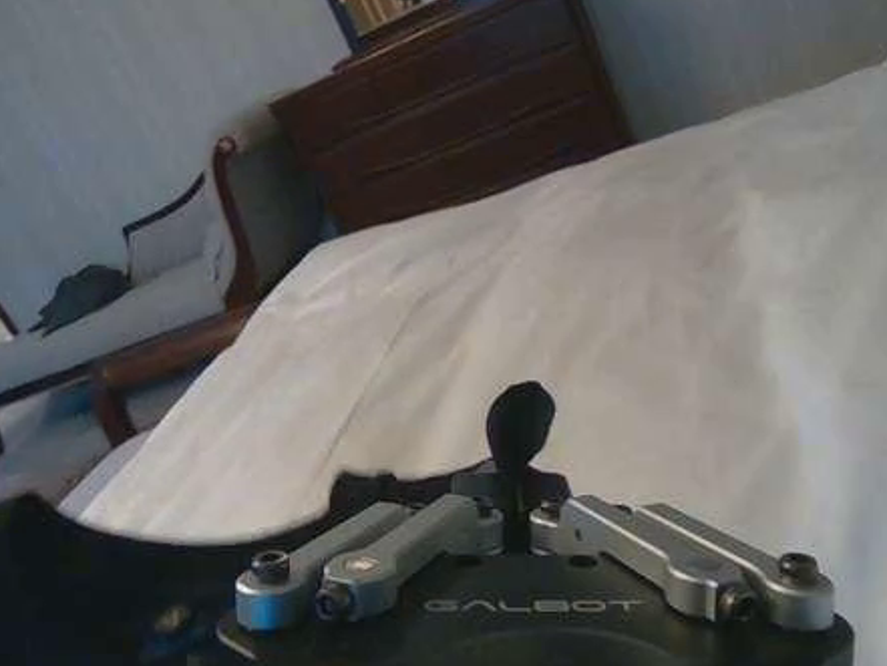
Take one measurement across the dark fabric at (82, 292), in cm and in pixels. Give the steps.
Physical size ≈ 39.8 cm
Edges: (41, 313), (122, 273)
Size in pixels = √((122 - 41)² + (313 - 273)²) = 90 px
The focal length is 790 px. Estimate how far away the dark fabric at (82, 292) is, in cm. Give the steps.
Distance = focal length · physical size / size in pixels = 790 · 39.8 / 90 = 349.4 cm
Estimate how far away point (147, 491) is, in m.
0.83
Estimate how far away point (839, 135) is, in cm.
93.2
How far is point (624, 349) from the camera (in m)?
0.65
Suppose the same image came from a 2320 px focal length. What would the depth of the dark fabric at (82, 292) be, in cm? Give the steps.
Distance = focal length · physical size / size in pixels = 2320 · 39.8 / 90 = 1026.0 cm
